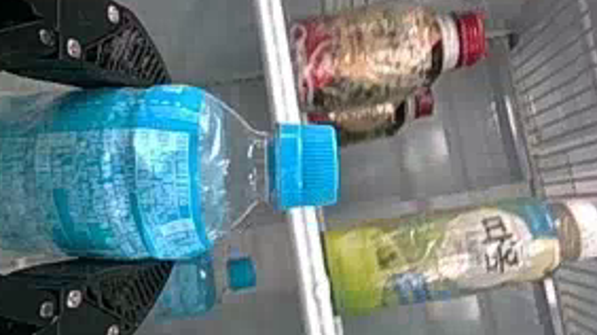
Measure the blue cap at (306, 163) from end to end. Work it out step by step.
Physical size ≈ 3.0 cm
Edges: (306, 126), (306, 204)
Size in the image = 204 - 126 = 78 px
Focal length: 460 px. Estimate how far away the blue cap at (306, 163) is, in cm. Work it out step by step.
Depth = focal length * physical size / size in the image = 460 * 3.0 / 78 = 17.7 cm
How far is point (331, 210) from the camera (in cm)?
61.1
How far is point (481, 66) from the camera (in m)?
0.626
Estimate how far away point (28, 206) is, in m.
0.153
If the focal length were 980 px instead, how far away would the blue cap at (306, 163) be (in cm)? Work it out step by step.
Depth = focal length * physical size / size in the image = 980 * 3.0 / 78 = 37.7 cm
